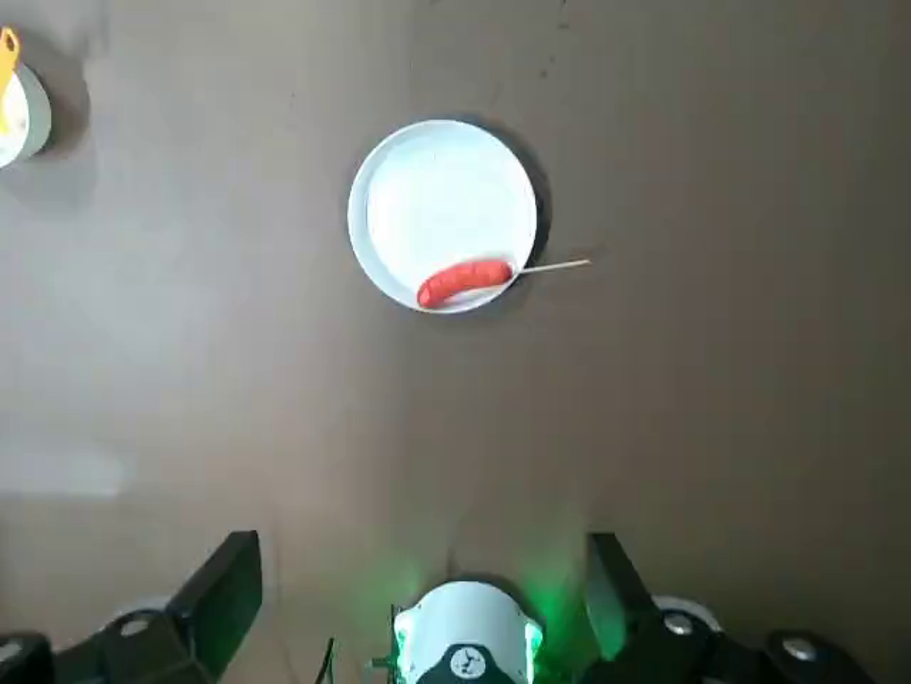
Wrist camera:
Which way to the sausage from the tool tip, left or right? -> Horizontally, the sausage is offset from the gripper to the right.
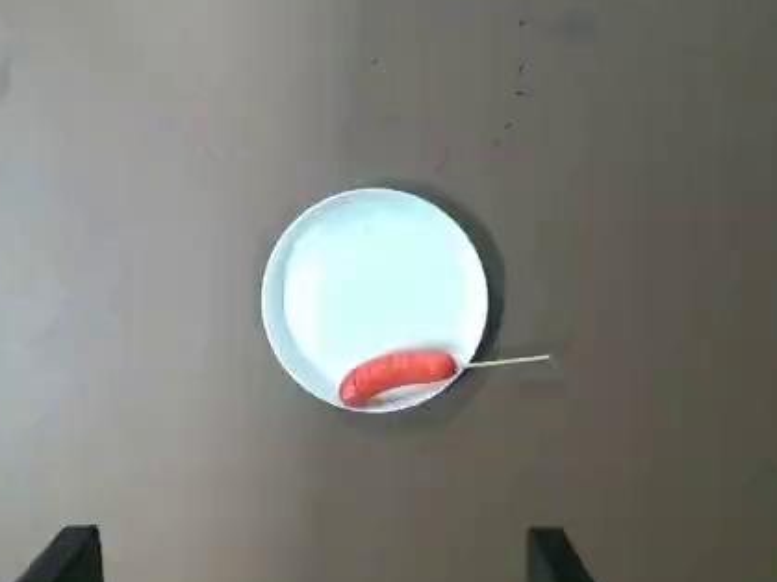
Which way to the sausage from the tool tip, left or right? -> Horizontally, the sausage is offset from the gripper to the right.
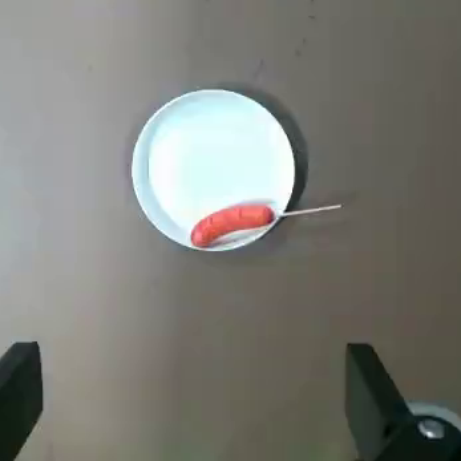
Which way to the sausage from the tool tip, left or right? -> Horizontally, the sausage is offset from the gripper to the right.
